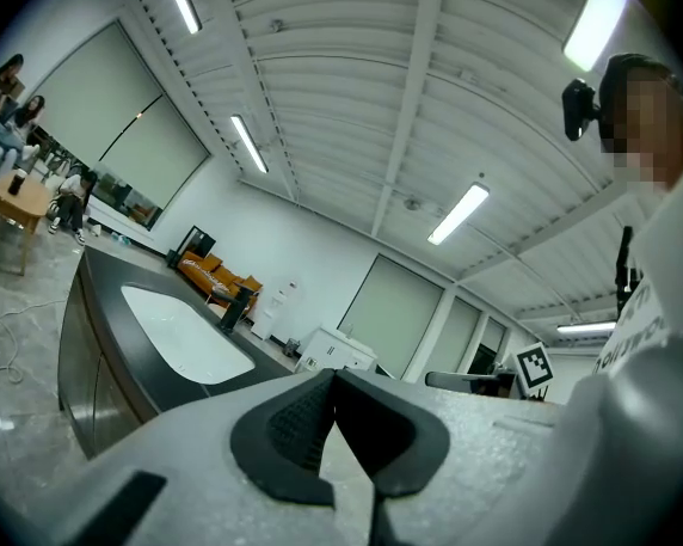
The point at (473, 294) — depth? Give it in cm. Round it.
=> 339 cm
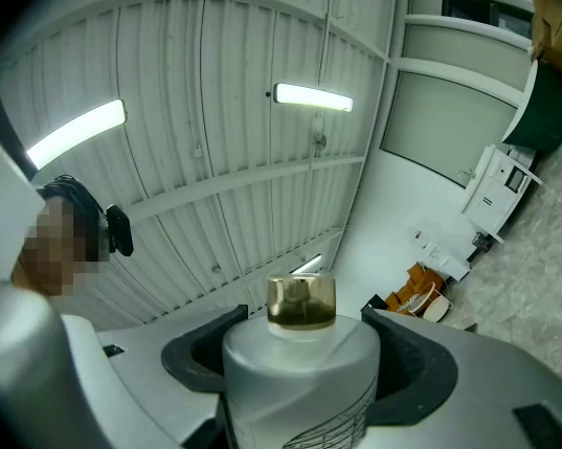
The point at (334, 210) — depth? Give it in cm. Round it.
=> 356 cm
